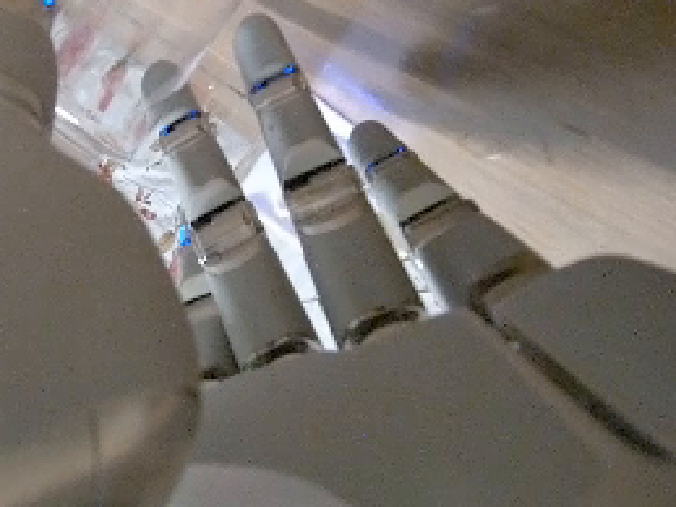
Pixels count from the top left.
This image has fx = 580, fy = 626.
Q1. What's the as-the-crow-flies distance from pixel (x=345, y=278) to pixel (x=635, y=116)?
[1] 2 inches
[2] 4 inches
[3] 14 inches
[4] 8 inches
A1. [1] 2 inches

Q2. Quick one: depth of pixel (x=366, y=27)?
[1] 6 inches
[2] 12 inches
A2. [1] 6 inches

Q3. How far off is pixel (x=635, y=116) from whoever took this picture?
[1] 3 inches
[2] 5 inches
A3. [2] 5 inches

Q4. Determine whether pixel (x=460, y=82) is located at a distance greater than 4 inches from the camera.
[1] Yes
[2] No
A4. [1] Yes

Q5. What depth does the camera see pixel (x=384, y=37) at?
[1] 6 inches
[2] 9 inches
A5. [1] 6 inches

